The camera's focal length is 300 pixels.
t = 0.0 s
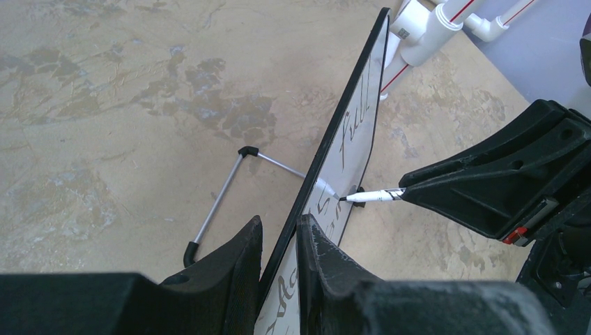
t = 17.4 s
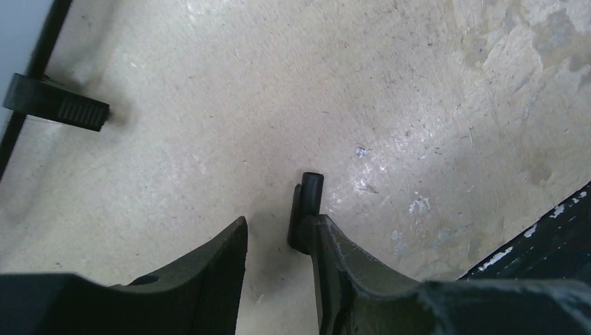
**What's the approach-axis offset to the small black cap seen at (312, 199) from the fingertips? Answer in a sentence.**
The small black cap seen at (312, 199) is 1.0 cm ahead.

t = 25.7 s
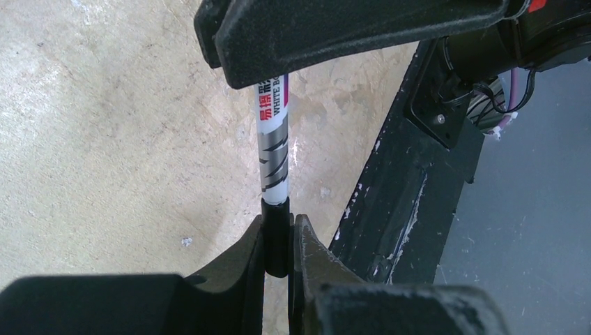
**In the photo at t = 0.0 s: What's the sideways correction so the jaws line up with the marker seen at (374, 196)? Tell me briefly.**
Probably 7.1 cm to the right.

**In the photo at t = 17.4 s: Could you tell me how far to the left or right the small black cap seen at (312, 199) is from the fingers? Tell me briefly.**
Something like 1.4 cm to the right.

